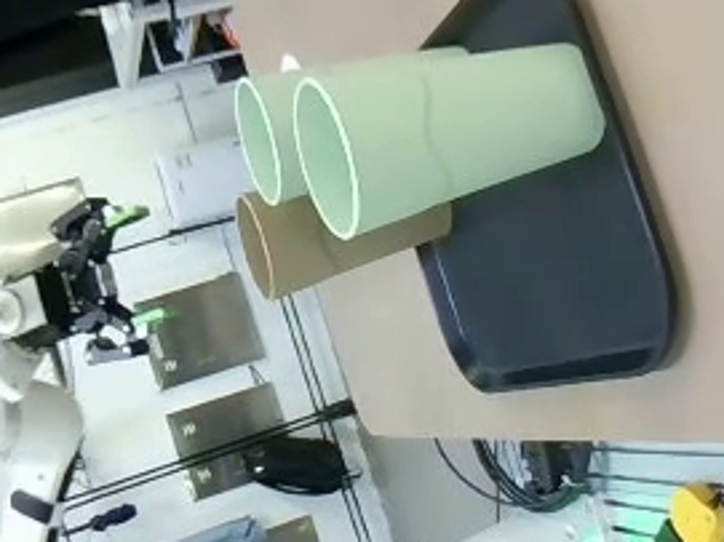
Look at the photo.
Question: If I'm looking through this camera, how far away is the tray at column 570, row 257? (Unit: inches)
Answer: Roughly 24.1 inches.

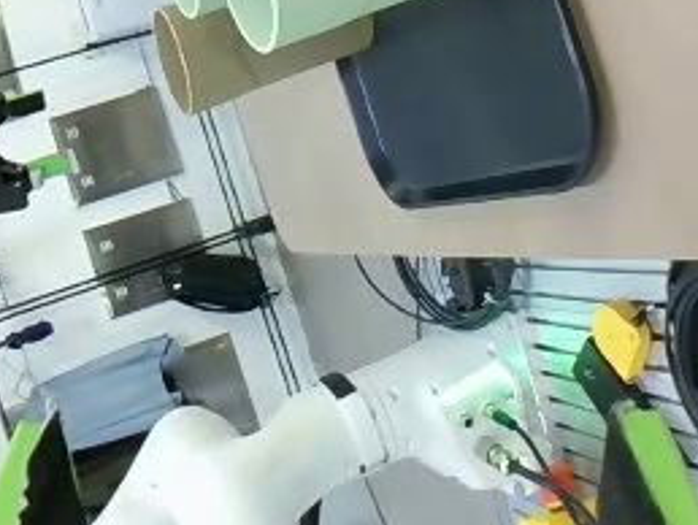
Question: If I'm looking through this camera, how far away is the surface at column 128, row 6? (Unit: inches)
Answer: Roughly 163.7 inches.

